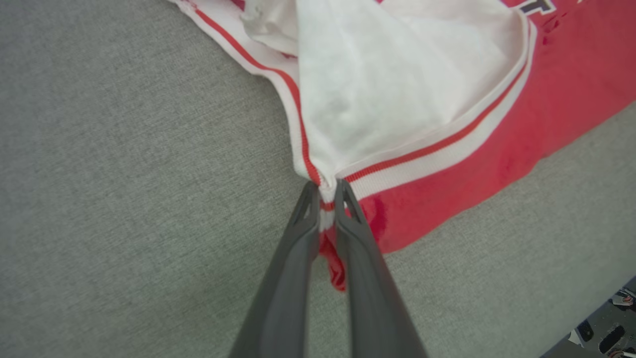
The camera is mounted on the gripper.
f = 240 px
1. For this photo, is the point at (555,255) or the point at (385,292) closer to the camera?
The point at (385,292).
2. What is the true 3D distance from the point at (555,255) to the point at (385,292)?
Around 15.7 centimetres.
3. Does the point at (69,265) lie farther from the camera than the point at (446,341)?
No.
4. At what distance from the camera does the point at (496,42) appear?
Around 12.4 centimetres.
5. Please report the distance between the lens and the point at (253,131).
Around 12.4 centimetres.
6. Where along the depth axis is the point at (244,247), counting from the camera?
Around 12.1 centimetres.
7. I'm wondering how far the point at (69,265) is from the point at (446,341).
Around 20.6 centimetres.
